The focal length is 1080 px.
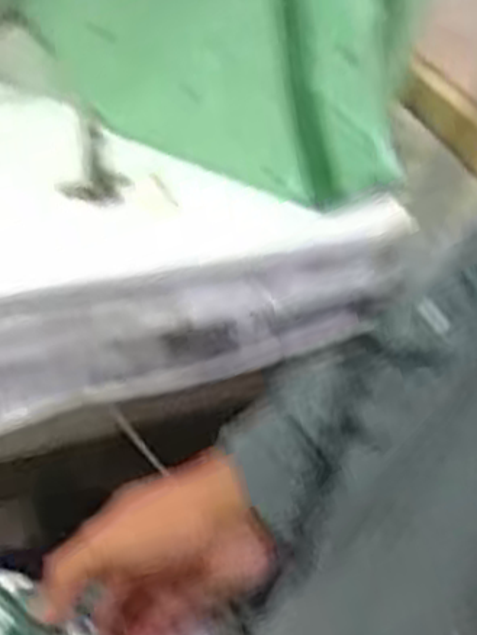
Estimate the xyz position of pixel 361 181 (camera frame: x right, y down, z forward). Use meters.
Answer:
(0.111, -0.123, 1.001)

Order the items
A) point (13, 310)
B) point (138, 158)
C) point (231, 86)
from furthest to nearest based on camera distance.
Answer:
point (231, 86) > point (138, 158) > point (13, 310)

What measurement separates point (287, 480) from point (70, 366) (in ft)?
1.350

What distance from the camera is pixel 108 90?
111.9 cm

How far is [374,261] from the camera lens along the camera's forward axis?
1.052m

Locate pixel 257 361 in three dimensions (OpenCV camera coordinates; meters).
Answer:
(0.018, 0.043, 1.066)

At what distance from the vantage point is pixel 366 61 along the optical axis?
3.133 ft

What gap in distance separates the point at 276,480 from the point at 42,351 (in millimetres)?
394

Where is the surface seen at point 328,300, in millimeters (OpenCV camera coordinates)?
(86, -16, 1055)

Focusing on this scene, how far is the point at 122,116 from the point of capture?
3.770 feet

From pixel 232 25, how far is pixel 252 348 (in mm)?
316

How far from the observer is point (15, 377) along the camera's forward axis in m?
0.943

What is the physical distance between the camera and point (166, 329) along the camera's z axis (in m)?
0.978

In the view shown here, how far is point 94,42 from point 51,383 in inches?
13.49

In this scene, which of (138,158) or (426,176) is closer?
(138,158)

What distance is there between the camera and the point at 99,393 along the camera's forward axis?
999 millimetres

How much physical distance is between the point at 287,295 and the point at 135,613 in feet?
1.314

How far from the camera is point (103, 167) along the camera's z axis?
0.957m

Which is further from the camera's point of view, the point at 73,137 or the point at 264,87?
the point at 264,87

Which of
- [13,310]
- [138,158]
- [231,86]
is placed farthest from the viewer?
[231,86]

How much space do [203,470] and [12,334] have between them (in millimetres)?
351

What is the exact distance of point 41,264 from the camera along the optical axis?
3.217 ft

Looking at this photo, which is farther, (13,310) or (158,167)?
(158,167)
